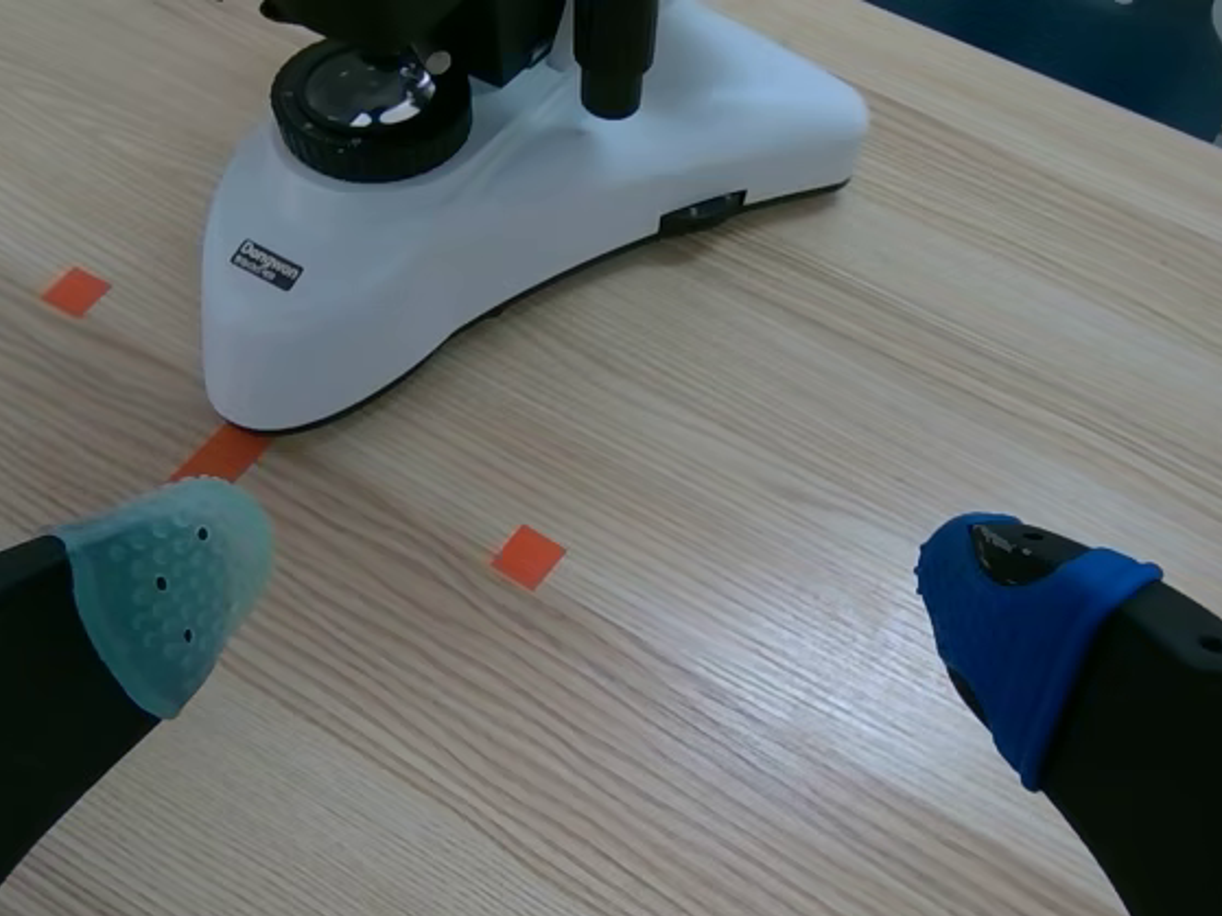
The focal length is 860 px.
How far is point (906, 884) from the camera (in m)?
0.261
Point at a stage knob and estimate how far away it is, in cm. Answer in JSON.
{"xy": [615, 55], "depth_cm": 26.9}
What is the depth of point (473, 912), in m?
0.246
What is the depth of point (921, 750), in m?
0.281
